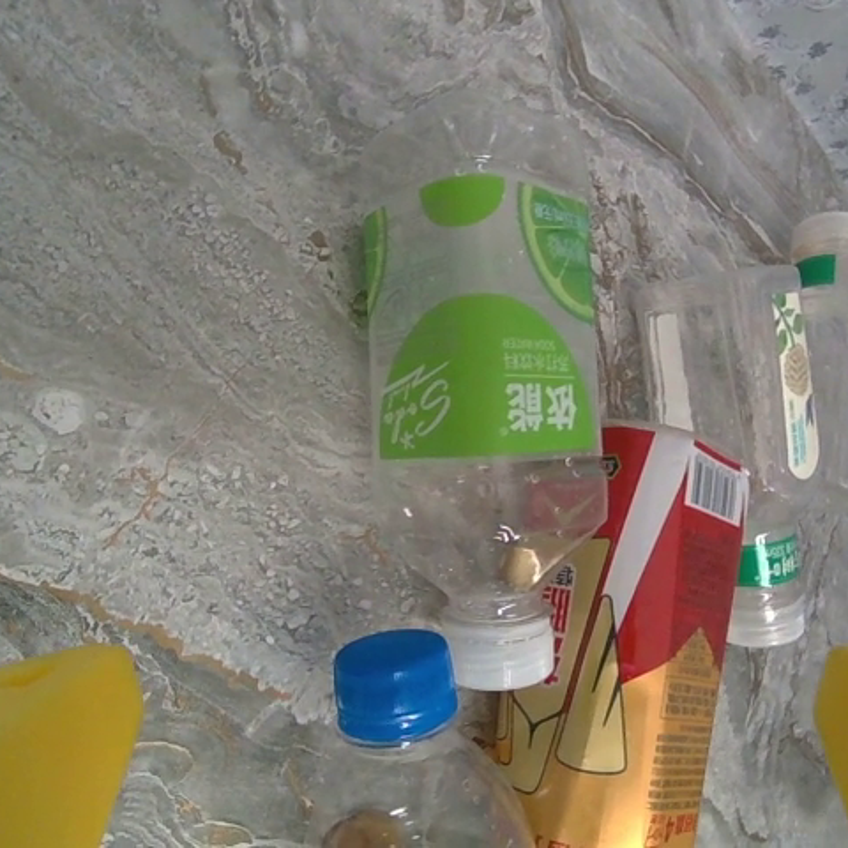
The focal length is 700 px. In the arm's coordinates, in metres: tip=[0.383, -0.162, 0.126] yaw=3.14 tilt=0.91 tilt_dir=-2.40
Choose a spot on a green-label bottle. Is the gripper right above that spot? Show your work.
Green-label bottle: pixel (486, 380)
Where the gripper would land: (176, 603)
Offset right in the picture ≈ 0.055 m
Offset up in the picture ≈ 0.055 m
Picture right, in the arm's axes = (cos(yaw), sin(yaw)) = (cos(3.14), sin(3.14)) = (-1.000, 0.002)
Picture up, in the arm's axes = (-sin(yaw), cos(yaw)) = (-0.002, -1.000)
Move = offset right * picture right + offset up * picture up = 0.055 * (-1.000, 0.002) + 0.055 * (-0.002, -1.000) = (-0.055, -0.055) m
Goal = tip + move = (0.383, -0.162) + (-0.055, -0.055) = (0.328, -0.217) m
Distance to move = sqrt((-0.055)^2 + (-0.055)^2) = 0.078 m
Lined up (within 0.02 m)? 0.078 >= 0.02, so no
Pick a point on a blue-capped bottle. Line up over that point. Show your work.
Blue-capped bottle: pixel (396, 707)
Where the gripper would land: (176, 603)
Offset right in the picture ≈ 0.036 m
Offset up in the picture ≈ -0.023 m
Picture right, in the arm's axes = (cos(yaw), sin(yaw)) = (cos(3.14), sin(3.14)) = (-1.000, 0.002)
Picture up, in the arm's axes = (-sin(yaw), cos(yaw)) = (-0.002, -1.000)
Move = offset right * picture right + offset up * picture up = 0.036 * (-1.000, 0.002) + (-0.023) * (-0.002, -1.000) = (-0.036, 0.023) m
Goal = tip + move = (0.383, -0.162) + (-0.036, 0.023) = (0.347, -0.139) m
Distance to move = sqrt((-0.036)^2 + 0.023^2) = 0.043 m
Lined up already (within 0.02 m)? 0.043 >= 0.02, so no
